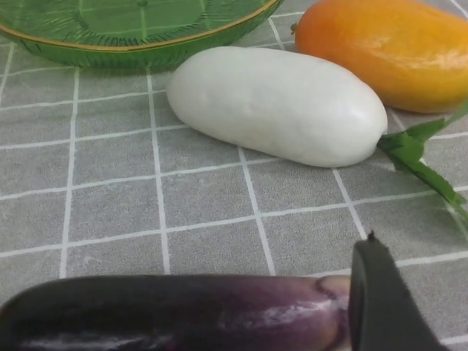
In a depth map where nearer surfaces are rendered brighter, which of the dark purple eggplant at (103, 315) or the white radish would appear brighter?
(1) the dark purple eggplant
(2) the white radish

1

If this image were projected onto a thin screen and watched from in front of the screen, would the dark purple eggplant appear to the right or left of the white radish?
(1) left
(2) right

1

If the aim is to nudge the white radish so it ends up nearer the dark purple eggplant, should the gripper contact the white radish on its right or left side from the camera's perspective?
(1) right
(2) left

1

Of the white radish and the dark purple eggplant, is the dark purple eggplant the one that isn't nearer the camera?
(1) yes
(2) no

2

